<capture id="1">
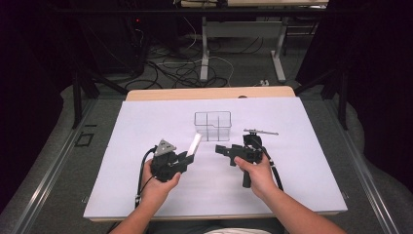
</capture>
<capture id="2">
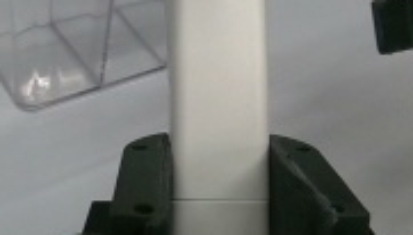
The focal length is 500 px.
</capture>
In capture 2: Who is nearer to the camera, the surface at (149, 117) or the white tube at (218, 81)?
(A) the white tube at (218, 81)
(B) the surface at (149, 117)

A

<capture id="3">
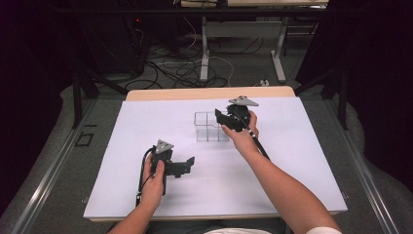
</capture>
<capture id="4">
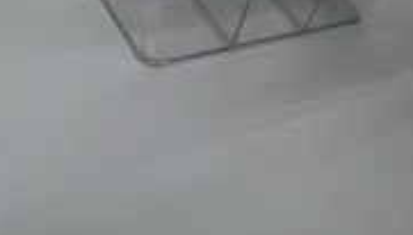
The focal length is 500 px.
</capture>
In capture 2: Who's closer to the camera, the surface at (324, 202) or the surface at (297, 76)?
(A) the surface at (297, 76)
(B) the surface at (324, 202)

B

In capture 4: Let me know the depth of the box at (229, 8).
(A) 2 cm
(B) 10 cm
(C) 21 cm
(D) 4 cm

C

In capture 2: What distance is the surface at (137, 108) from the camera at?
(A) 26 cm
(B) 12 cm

A

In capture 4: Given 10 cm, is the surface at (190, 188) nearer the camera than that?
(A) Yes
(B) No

B

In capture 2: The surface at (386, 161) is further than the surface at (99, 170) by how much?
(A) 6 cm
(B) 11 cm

A

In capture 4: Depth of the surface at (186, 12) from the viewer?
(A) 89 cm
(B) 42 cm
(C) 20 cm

C

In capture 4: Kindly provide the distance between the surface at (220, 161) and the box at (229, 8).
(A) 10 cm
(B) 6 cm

B

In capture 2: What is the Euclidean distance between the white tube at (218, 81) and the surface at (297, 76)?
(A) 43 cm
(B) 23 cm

B

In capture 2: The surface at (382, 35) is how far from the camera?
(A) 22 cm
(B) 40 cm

A

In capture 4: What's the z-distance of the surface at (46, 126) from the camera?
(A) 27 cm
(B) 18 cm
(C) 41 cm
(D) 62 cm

B

